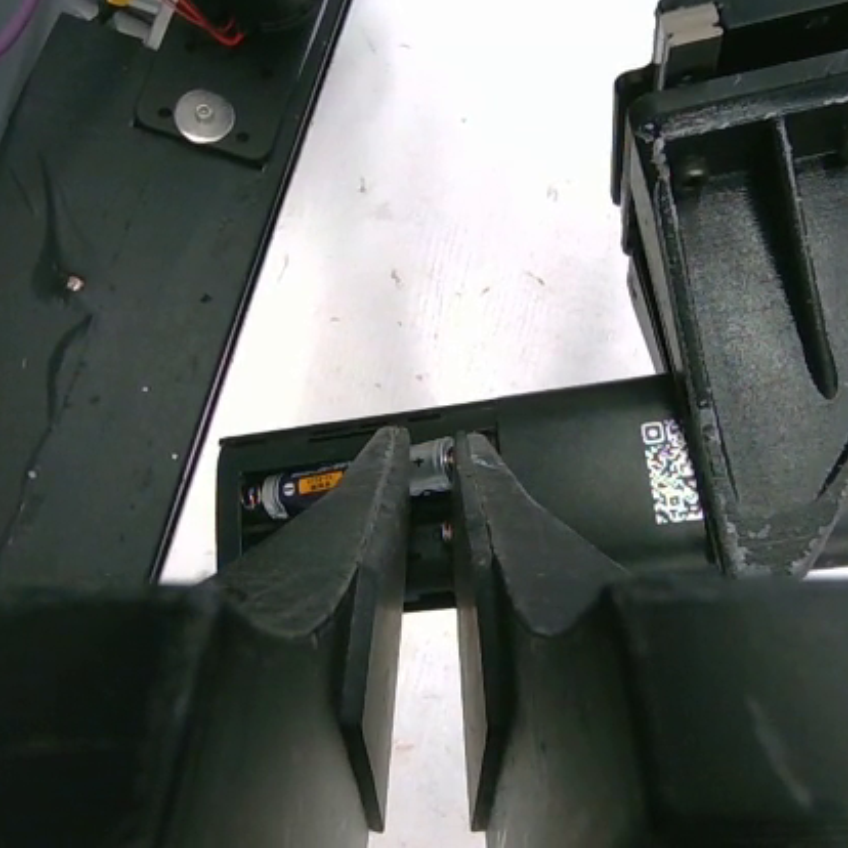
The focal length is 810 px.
How far would the fingers have to move in a straight line to touch the battery seen at (287, 494)?
The gap is 3.1 centimetres.
